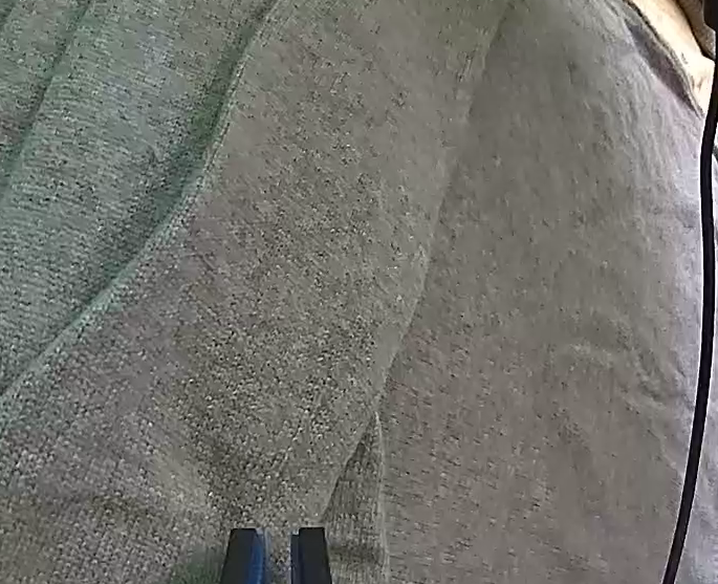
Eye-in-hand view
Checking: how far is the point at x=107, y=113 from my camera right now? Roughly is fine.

12 centimeters

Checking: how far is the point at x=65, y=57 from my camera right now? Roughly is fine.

12 centimeters

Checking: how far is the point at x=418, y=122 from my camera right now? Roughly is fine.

17 centimeters

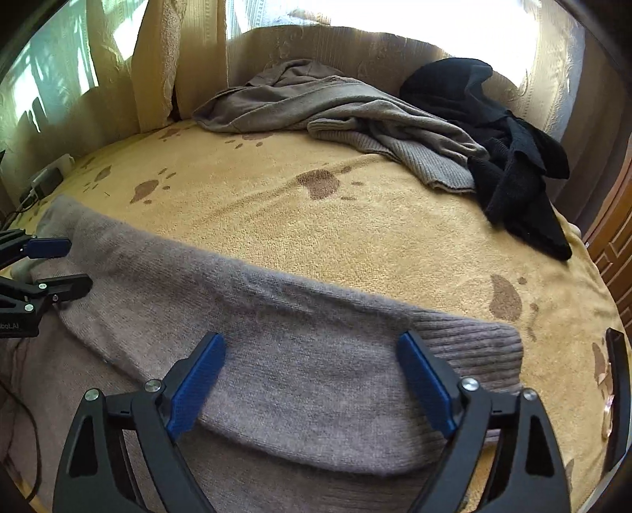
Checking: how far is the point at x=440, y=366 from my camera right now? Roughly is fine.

8 centimeters

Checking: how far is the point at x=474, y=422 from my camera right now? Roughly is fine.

5 centimeters

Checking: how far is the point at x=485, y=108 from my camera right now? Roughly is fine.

24 centimeters

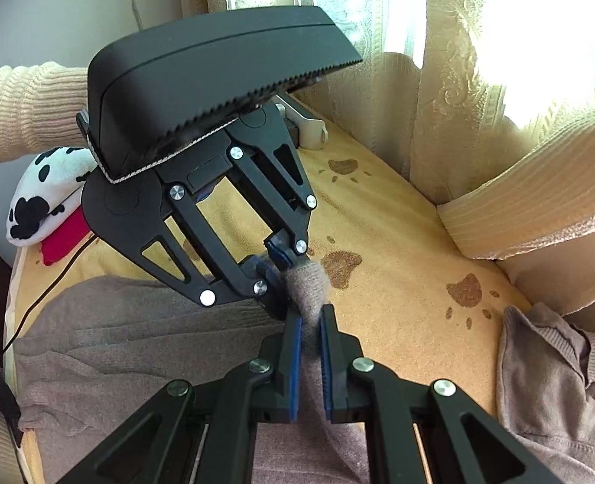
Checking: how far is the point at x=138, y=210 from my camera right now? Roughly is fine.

10 centimeters

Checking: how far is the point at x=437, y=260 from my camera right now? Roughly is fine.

25 centimeters

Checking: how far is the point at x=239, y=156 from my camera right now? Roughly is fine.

13 centimeters

